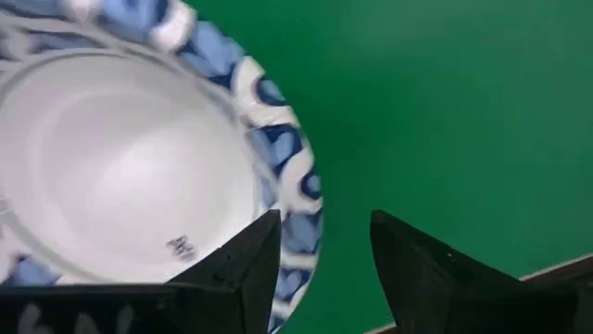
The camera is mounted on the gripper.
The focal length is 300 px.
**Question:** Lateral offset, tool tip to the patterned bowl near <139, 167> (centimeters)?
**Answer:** 9.4 centimeters left, approximately.

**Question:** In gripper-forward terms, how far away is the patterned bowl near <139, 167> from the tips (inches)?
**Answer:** 2.0 inches in the pointing direction.

